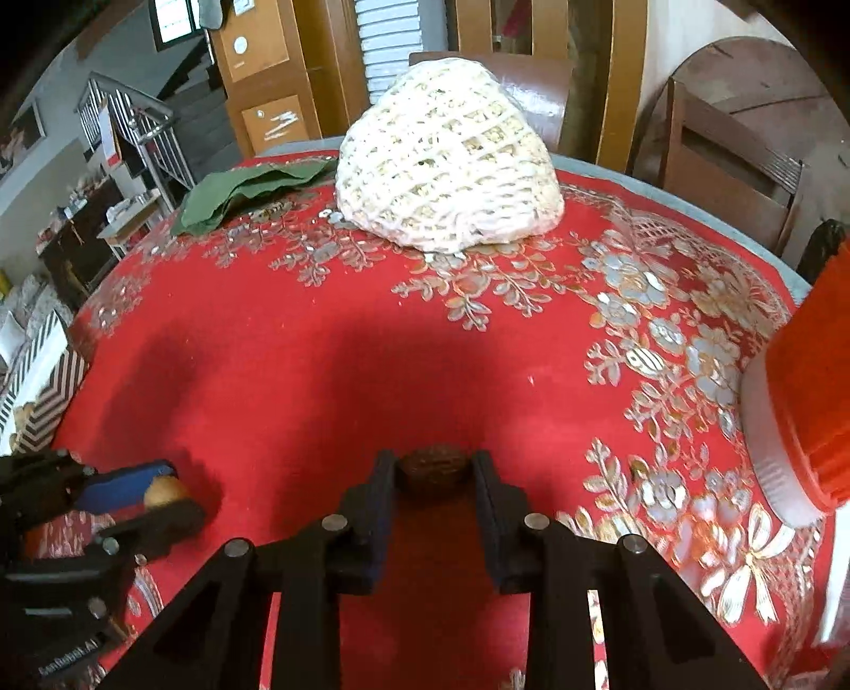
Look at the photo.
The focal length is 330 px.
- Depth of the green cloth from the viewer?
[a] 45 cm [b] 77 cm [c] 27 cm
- [c] 27 cm
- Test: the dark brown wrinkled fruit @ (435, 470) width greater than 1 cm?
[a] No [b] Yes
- [b] Yes
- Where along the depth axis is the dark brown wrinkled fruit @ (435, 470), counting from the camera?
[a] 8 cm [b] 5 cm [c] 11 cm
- [c] 11 cm
